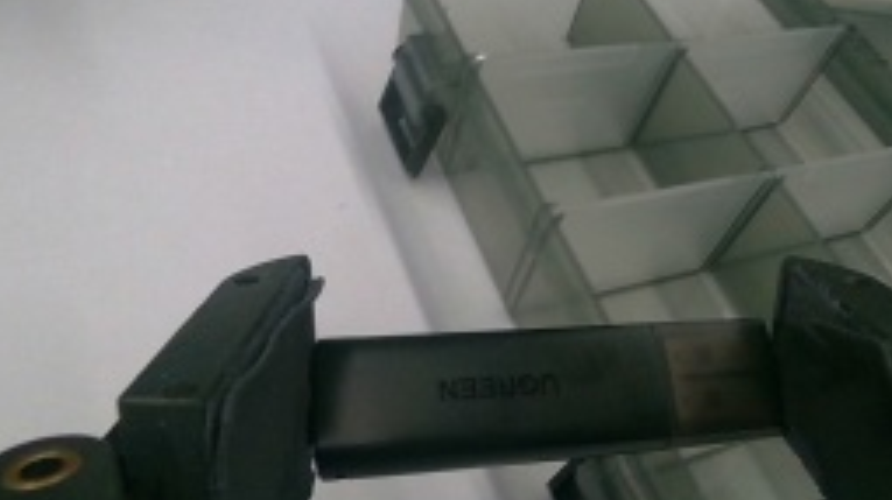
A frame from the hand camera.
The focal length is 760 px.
The latches is staying where it is; to get the small dark bar there, must it go farther from the camera or closer to it? Return JSON.
Answer:
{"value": "farther"}
Relative to the photo, should the latches be pushed down or up so it arrives at the small dark bar? Return JSON.
Answer:
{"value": "down"}
Is the small dark bar too wide for the fingers, given they open to 1 inch? Return JSON.
Answer:
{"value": false}
